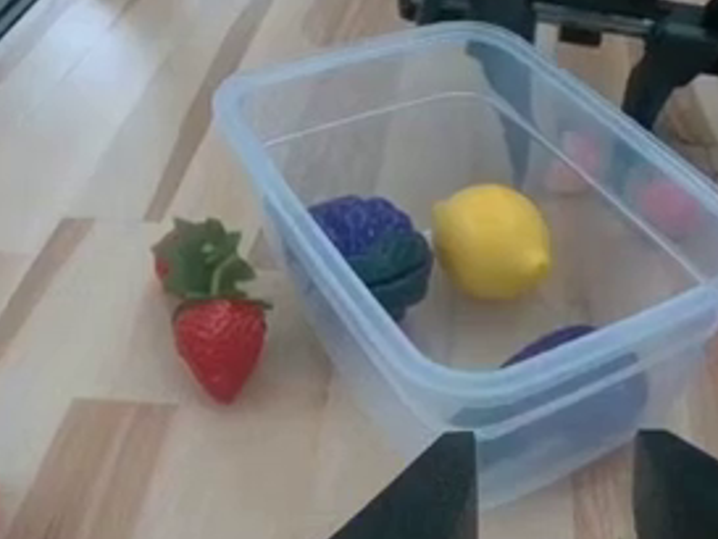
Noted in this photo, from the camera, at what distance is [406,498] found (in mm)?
83

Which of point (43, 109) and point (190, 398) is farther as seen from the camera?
point (43, 109)

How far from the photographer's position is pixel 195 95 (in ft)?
1.540

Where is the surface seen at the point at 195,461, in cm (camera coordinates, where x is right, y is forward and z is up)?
(-5.3, 29.0, -6.4)

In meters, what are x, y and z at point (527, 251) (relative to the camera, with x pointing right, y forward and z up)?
(0.062, 0.309, 0.007)

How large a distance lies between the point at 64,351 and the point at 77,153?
0.133m

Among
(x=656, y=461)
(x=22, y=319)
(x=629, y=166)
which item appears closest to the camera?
(x=656, y=461)

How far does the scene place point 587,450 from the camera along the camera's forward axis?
0.884 feet

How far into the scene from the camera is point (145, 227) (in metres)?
0.387

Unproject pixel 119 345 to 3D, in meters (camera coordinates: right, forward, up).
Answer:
(-0.088, 0.333, -0.029)

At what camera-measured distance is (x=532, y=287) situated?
31.6cm

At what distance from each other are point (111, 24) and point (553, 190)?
320 mm

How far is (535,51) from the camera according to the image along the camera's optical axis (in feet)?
1.061

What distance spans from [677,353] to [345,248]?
118 mm

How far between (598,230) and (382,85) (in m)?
0.099

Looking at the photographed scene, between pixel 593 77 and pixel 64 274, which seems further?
pixel 593 77

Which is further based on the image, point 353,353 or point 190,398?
point 190,398

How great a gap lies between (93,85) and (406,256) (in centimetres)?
25.6

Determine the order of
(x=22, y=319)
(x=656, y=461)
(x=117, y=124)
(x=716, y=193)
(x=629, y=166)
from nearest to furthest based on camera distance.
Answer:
(x=656, y=461)
(x=716, y=193)
(x=629, y=166)
(x=22, y=319)
(x=117, y=124)

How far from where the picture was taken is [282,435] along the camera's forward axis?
0.296 m

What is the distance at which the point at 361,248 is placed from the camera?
298 millimetres

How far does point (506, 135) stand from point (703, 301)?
0.478 ft

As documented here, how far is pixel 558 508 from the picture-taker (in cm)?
26.7
